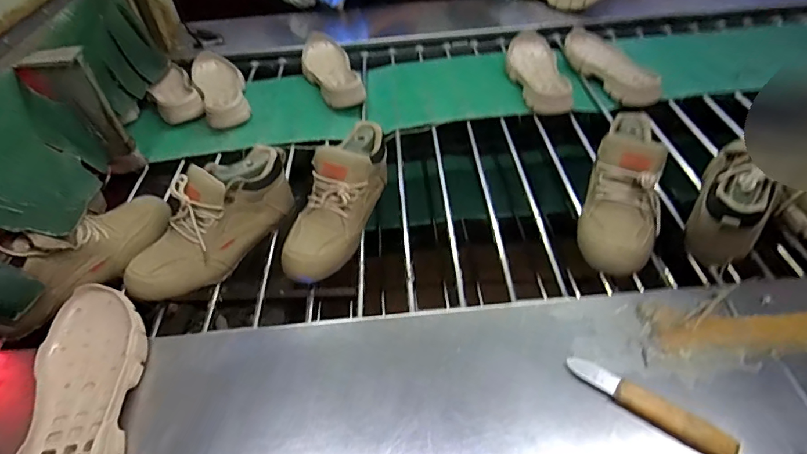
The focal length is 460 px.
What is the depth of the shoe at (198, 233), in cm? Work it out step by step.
Opposite edges: (278, 147), (134, 299)
Physical span parallel to the image plane ≈ 30.4 cm
Span in the image = √((278 - 134)² + (299 - 147)²) = 209 px
Distance from the camera = focal length · physical span / span in the image = 460 · 30.4 / 209 = 66.9 cm
